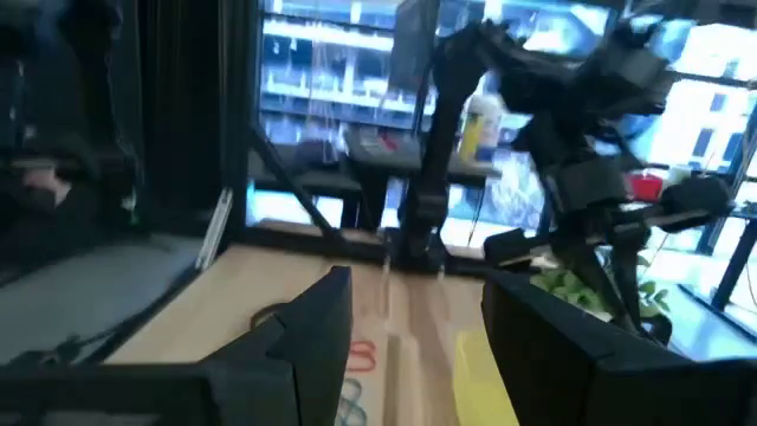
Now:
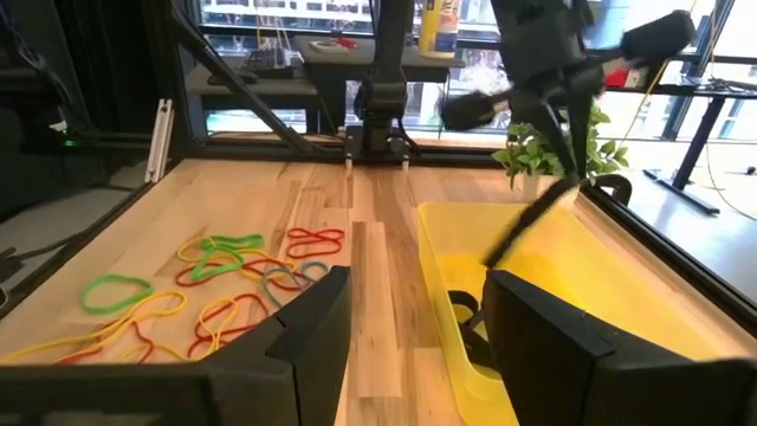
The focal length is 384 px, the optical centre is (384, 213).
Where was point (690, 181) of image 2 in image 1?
[730, 302]
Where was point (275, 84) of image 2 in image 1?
[321, 176]
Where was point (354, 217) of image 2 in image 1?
[389, 329]
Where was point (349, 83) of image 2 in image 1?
[391, 178]
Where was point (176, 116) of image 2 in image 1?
[234, 207]
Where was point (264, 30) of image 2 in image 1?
[314, 116]
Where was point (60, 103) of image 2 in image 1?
[135, 183]
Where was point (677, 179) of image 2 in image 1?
[716, 299]
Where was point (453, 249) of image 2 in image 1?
[487, 379]
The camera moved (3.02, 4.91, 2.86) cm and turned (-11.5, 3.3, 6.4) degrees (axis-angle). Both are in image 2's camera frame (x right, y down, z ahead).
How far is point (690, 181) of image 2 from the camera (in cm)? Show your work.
In image 1: (730, 302)
Lens distortion: small
With the camera's turn undone = (730, 302) rotated by (11.5, -3.3, -6.4) degrees = (690, 186)
Disparity in y = 186 - 181 = 5 px, too small to triangulate
Estimated depth ≈ 296.3 cm
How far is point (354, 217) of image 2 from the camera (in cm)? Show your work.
In image 1: (389, 329)
Lens distortion: small
With the camera's turn undone = (389, 329) rotated by (11.5, -3.3, -6.4) degrees = (375, 249)
Disparity in y = 249 - 217 = 32 px
Pixels from centre = 249 - 213 = 36 px
Depth = (focal length * move down - pixels from centre * move ahead) / disparity = (384 * 4.91 - 36 * 2.86) / 32 = (1885.44 - 102.96) / 32 = 1782.48 / 32 = 55.7 cm
